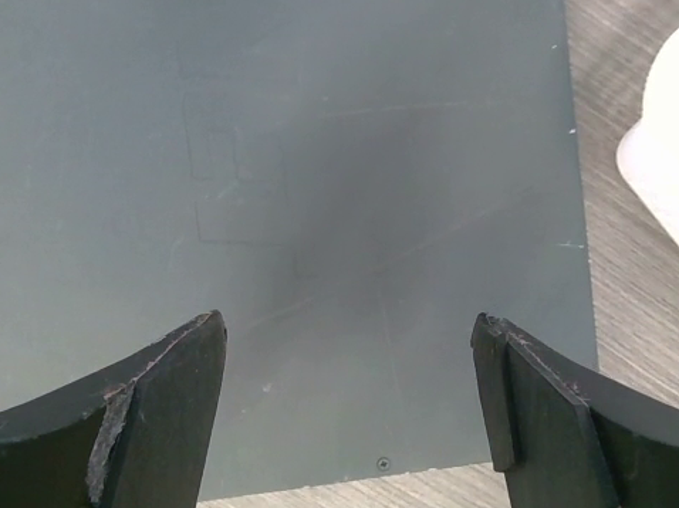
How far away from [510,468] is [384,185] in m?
0.139

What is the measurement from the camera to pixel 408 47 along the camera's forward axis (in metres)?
0.236

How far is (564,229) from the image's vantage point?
0.782ft

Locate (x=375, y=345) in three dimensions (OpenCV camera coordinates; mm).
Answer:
(16, 39, 237)

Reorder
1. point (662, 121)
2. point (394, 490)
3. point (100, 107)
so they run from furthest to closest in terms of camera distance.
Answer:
point (394, 490), point (100, 107), point (662, 121)

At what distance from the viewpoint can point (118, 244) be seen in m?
0.233

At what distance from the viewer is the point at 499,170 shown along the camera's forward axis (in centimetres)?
23.7

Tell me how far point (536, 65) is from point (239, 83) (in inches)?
4.99

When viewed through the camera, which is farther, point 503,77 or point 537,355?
point 503,77

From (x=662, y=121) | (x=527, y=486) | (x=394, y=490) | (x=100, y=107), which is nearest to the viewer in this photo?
(x=527, y=486)

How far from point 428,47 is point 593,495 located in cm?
20.0

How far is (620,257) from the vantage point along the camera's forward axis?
284mm

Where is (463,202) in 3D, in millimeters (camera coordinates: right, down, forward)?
(53, -22, 237)

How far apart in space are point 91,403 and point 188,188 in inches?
6.18

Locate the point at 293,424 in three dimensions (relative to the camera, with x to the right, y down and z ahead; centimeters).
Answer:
(-1.9, 7.3, 23.6)

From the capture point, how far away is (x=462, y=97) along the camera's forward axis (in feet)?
0.776

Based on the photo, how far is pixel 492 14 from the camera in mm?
237

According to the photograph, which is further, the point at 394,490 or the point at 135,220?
the point at 394,490

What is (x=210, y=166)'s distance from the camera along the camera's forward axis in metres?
0.234

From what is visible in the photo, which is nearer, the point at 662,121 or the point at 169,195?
the point at 662,121

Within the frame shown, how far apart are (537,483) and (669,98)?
0.463 feet

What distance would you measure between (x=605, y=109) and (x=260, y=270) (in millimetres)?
195

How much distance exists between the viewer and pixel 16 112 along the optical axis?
23.1 centimetres
